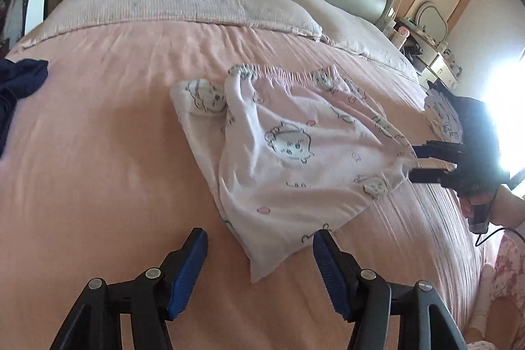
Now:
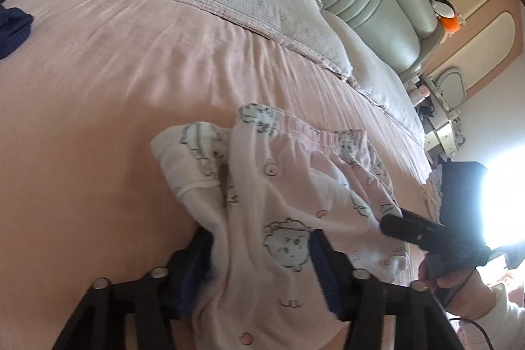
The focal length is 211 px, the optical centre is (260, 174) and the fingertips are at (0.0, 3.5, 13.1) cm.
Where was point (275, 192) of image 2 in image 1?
[266, 111]
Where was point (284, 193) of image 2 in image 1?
[273, 111]
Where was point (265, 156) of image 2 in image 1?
[252, 91]
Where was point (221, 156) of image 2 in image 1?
[223, 99]
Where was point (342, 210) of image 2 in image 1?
[329, 120]
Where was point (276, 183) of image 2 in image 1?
[265, 106]
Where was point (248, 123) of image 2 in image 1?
[234, 75]
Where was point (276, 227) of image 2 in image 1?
[276, 132]
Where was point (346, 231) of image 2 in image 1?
[339, 136]
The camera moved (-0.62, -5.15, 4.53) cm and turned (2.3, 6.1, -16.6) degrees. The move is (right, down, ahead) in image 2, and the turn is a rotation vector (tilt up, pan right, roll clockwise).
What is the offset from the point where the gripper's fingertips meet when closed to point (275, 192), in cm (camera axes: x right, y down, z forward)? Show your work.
Same point in image 1: (266, 111)
Lens distortion: small
With the camera's turn undone = (266, 111) rotated by (-2.3, -6.1, 16.6) degrees = (260, 121)
Disparity in y = 121 - 192 = -71 px
Pixels from centre = 121 - 174 = -53 px
Depth = (focal length * move down - pixels from centre * move ahead) / disparity = (211 * (-5.15) - (-53) * 4.53) / (-71) = (-1086.65 - (-240.09)) / (-71) = -846.56 / (-71) = 11.9 cm
Right of the camera = (x - centre x) * depth / focal length = (275 - 260) * 11.9 / 211 = 0.8 cm
Down from the camera = (y - centre y) * depth / focal length = (192 - 174) * 11.9 / 211 = 1.0 cm
Offset = (right, down, depth) - fingertips = (0.8, 1.0, 11.9) - (0.0, 3.5, 13.1) = (0.8, -2.5, -1.2) cm
Between the fingers? no
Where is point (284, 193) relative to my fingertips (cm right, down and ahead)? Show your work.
Same point in image 1: (273, 111)
Lens distortion: small
With the camera's turn undone = (273, 111) rotated by (-2.3, -6.1, 16.6) degrees = (267, 123)
Disparity in y = 123 - 193 = -70 px
Pixels from centre = 123 - 174 = -51 px
Depth = (focal length * move down - pixels from centre * move ahead) / disparity = (211 * (-5.15) - (-51) * 4.53) / (-70) = (-1086.65 - (-231.03)) / (-70) = -855.62 / (-70) = 12.2 cm
Right of the camera = (x - centre x) * depth / focal length = (284 - 260) * 12.2 / 211 = 1.4 cm
Down from the camera = (y - centre y) * depth / focal length = (193 - 174) * 12.2 / 211 = 1.1 cm
Offset = (right, down, depth) - fingertips = (1.4, 1.1, 12.2) - (0.0, 3.5, 13.1) = (1.4, -2.4, -0.9) cm
Between the fingers? no
